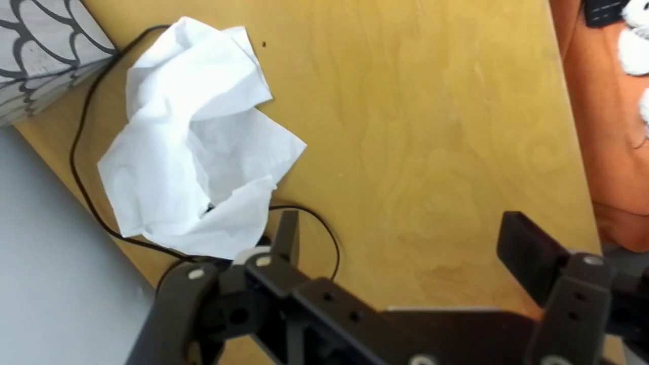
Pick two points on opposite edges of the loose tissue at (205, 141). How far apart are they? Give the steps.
True size ~ 20.0 cm
Endpoints: (172, 249), (242, 27)
Apparent size = sqrt((242 - 172)**2 + (249 - 27)**2) = 233 px
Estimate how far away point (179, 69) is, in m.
0.303
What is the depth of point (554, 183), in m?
0.360
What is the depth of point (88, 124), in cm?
36.0
